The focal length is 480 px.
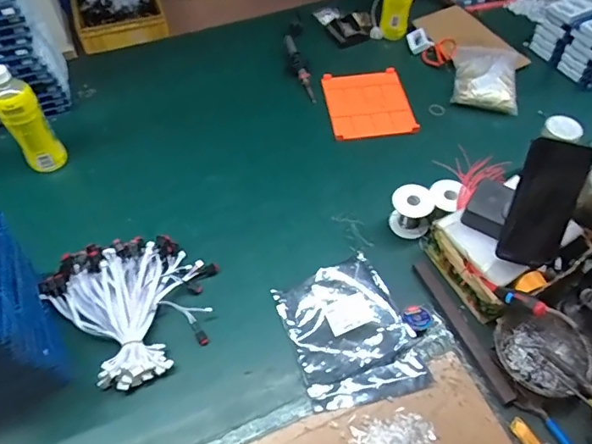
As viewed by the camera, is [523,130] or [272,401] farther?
[523,130]

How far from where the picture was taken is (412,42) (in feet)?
3.65

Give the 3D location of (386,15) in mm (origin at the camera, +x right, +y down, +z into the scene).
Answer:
(208, -473, 1092)

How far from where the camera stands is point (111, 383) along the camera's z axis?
0.65 m

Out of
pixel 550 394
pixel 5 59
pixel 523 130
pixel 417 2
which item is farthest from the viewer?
pixel 417 2

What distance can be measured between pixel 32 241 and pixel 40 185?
11.1 cm

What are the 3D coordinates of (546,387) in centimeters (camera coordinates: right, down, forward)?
(33.3, 22.0, 62.5)

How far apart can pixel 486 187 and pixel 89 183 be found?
714 mm

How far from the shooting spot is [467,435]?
24.20 inches

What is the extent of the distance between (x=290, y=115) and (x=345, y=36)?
0.921 ft

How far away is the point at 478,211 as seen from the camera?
687 mm

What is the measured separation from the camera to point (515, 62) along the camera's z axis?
3.411ft

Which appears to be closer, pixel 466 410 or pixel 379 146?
pixel 466 410

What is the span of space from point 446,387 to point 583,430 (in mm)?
172

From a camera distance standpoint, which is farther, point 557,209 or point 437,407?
point 557,209

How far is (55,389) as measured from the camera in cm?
66.8

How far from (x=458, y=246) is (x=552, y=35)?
2.078ft

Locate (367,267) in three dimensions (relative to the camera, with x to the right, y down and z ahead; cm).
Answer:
(11.0, 6.9, 72.9)

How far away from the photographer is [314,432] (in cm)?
62.2

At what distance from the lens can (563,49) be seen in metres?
1.00

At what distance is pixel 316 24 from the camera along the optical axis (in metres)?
1.11

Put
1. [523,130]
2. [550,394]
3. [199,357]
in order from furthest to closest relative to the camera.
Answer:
[523,130] → [199,357] → [550,394]

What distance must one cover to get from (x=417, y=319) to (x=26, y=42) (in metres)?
0.82
